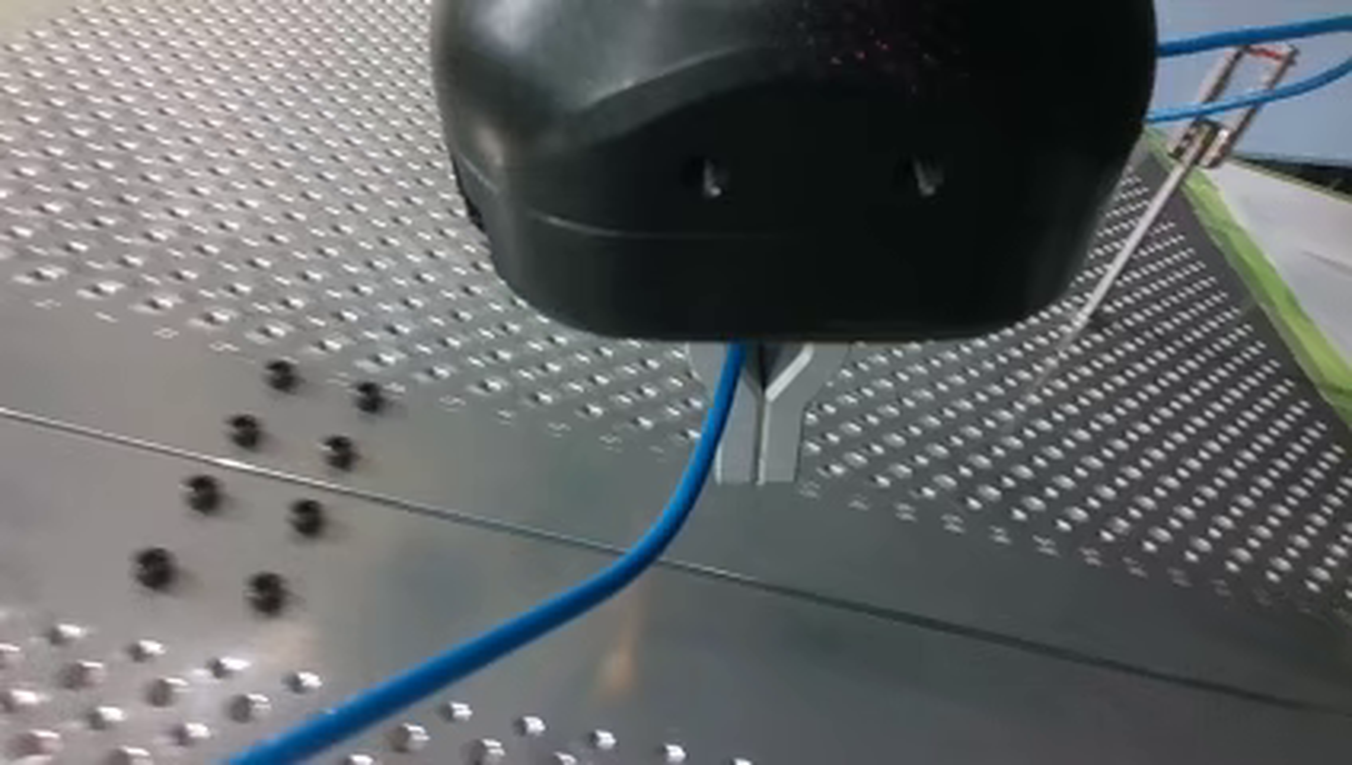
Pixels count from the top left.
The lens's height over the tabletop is 23 centimeters.
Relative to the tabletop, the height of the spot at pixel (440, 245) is 0 centimeters.
